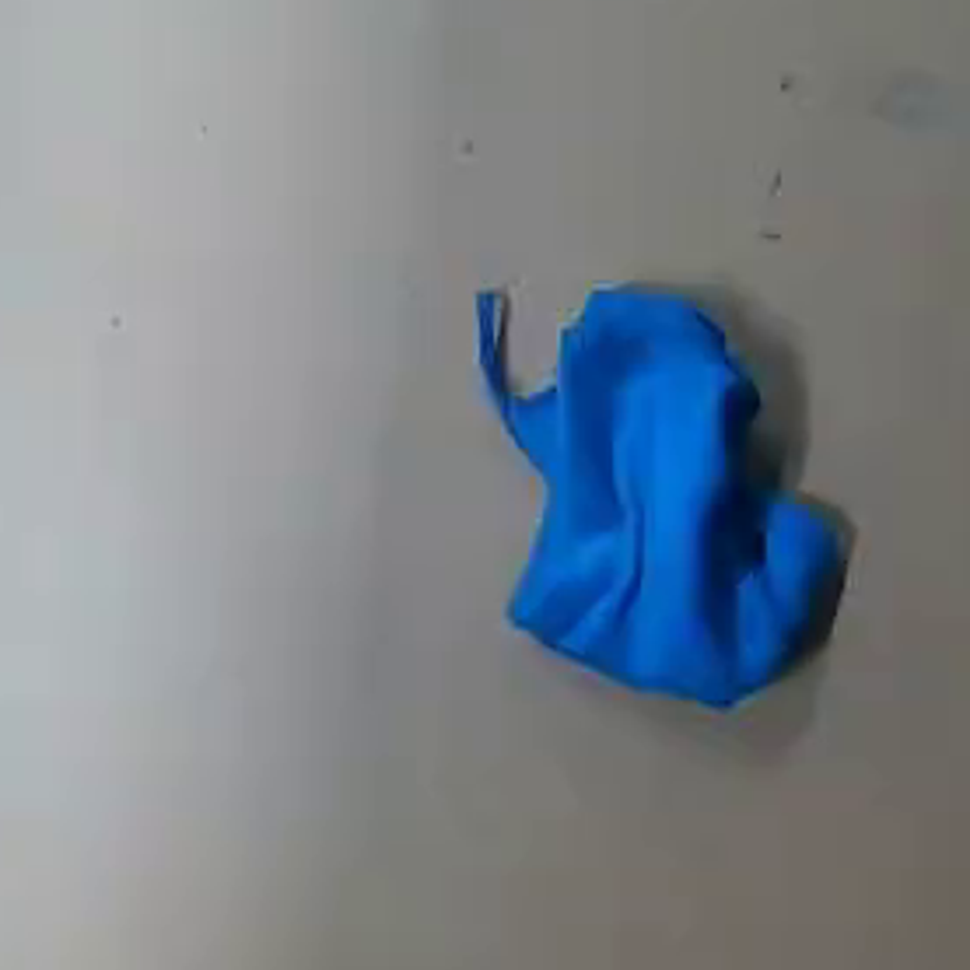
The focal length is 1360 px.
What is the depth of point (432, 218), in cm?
52.6
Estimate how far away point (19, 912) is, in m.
0.584
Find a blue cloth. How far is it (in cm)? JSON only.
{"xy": [677, 576], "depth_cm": 50.9}
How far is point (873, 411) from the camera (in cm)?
53.5
